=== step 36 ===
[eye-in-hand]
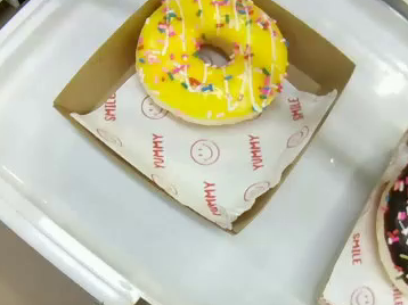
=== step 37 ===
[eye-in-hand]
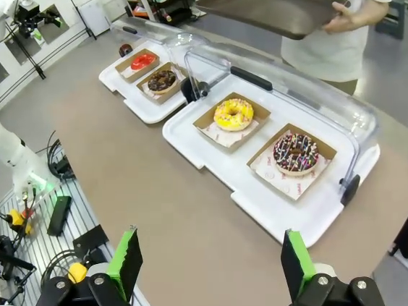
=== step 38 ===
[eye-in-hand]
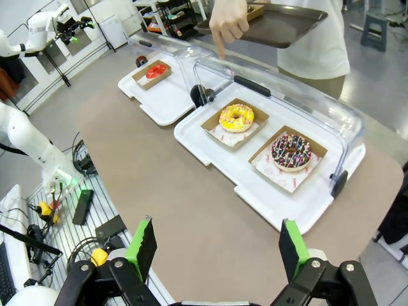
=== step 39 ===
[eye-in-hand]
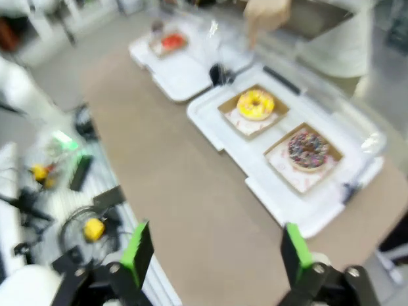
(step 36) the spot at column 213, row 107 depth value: 23.4 cm
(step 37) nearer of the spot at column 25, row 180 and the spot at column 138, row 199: The spot at column 138, row 199
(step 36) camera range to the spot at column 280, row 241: 24.3 cm
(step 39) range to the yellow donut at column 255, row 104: 60.8 cm
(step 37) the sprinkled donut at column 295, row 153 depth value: 50.6 cm
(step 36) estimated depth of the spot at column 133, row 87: 25.9 cm
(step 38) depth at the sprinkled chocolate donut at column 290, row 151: 49.7 cm
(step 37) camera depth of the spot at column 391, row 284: 95.5 cm
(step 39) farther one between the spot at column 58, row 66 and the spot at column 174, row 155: The spot at column 58, row 66
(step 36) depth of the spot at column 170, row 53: 23.7 cm
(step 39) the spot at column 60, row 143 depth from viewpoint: 85.9 cm
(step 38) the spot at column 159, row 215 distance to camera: 54.5 cm
